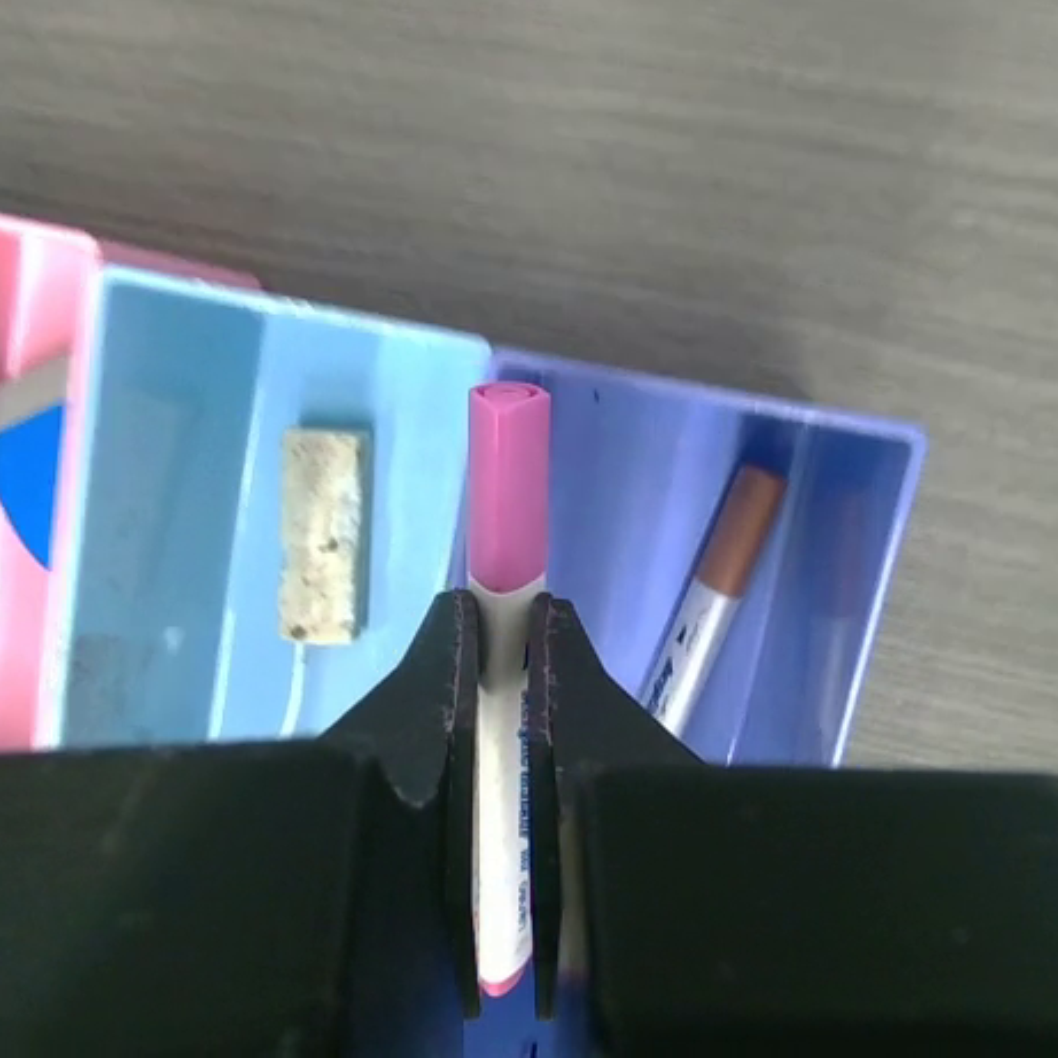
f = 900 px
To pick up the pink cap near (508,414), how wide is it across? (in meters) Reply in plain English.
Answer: The pink cap near (508,414) is roughly 0.012 m across.
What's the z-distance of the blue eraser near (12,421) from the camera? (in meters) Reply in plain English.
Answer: The blue eraser near (12,421) has a depth from the camera of 0.219 m.
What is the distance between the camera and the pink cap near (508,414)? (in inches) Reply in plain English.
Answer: From the viewpoint of this photo, the pink cap near (508,414) is 5.1 in away.
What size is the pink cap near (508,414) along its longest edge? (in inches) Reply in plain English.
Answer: The estimate for the length of the pink cap near (508,414) is 1.2 in.
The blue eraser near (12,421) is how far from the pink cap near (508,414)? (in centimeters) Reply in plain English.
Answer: The actual distance between the pink cap near (508,414) and the blue eraser near (12,421) is close to 15.3 cm.
